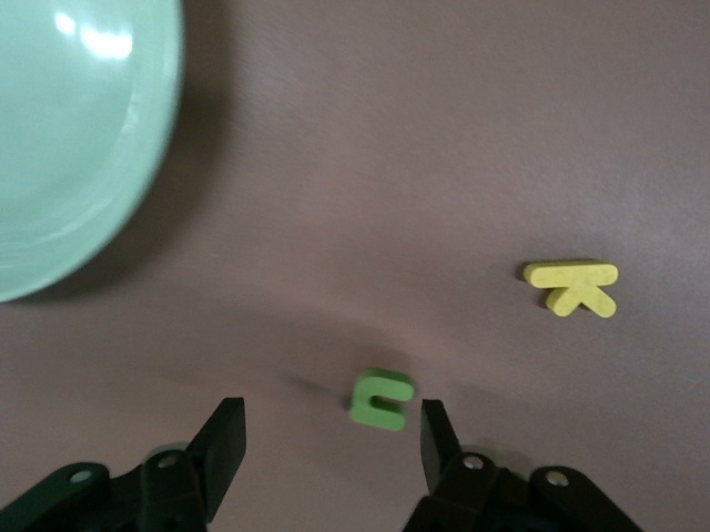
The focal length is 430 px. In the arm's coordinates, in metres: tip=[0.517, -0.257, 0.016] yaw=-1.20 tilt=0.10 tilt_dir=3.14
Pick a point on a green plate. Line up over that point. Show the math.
Green plate: at (92, 67)
Where the gripper would land: (337, 400)
Error right in the image ≈ -0.087 m
Error up in the image ≈ 0.138 m
Image right, in the arm's axes = (cos(yaw), sin(yaw)) = (cos(-1.20), sin(-1.20)) = (0.362, -0.932)
Image up, in the arm's axes = (-sin(yaw), cos(yaw)) = (0.932, 0.362)
Move = error right × image right + error up × image up = -0.087 × (0.362, -0.932) + 0.138 × (0.932, 0.362) = (0.097, 0.131) m
Goal = tip + move = (0.517, -0.257) + (0.097, 0.131) = (0.614, -0.126) m
Length of the move = √(0.097² + 0.131²) = 0.163 m
Lined up before the move (within 0.02 m)? 0.163 ≥ 0.02, so no
